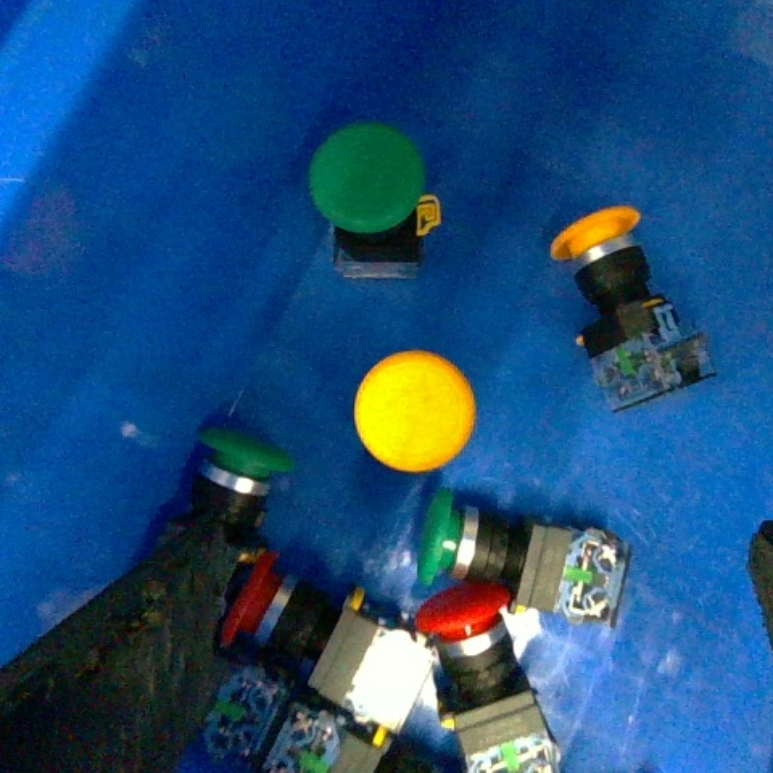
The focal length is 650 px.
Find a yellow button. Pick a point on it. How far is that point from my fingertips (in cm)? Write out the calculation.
Where the fingertips would meet: pixel (479, 531), depth ≈ 10.2 cm
Yellow button: pixel (414, 409), depth ≈ 20.0 cm
Forward = object depth - fingertip depth = 20.0 - 10.2 = 9.8 cm
Right of the fingertips ≈ -1.2 cm
Down from the fingertips ≈ -1.7 cm
Straight-line distance = √(forward² + right² + down²) = √(9.8² + (-1.2)² + (-1.7)²) = 10.0 cm
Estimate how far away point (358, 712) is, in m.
0.231
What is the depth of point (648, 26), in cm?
30.6
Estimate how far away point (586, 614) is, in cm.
23.9
